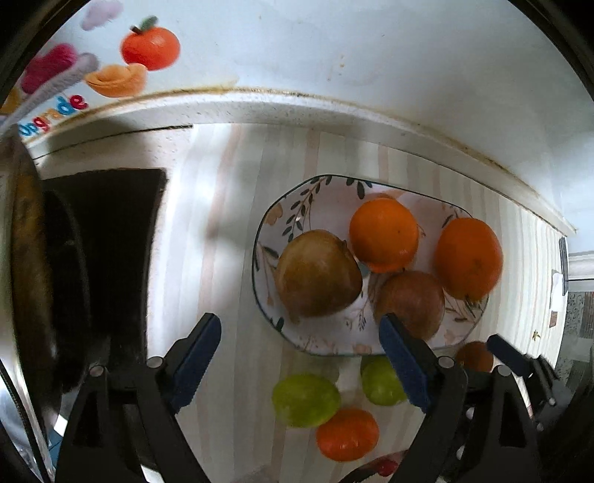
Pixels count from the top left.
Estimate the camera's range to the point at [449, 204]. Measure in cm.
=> 20.8 centimeters.
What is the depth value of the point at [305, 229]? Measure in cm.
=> 20.5 centimeters.
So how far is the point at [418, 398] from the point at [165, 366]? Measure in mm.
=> 96 millimeters.
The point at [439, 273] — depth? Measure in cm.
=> 19.4 centimeters.
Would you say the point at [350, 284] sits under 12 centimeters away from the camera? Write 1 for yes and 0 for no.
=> 0
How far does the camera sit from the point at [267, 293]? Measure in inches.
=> 7.1 inches.
